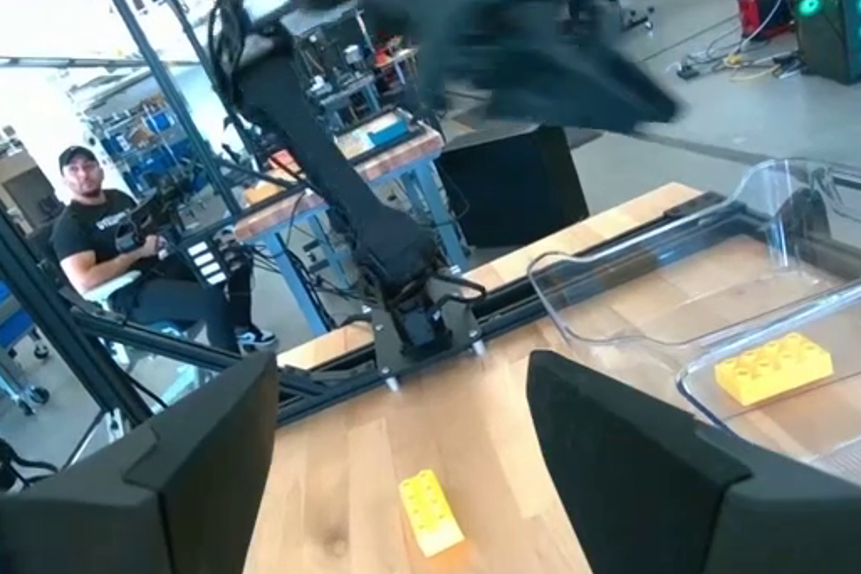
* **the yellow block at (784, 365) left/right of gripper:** right
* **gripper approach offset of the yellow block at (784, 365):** 24.3 cm
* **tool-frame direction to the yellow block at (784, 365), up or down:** down
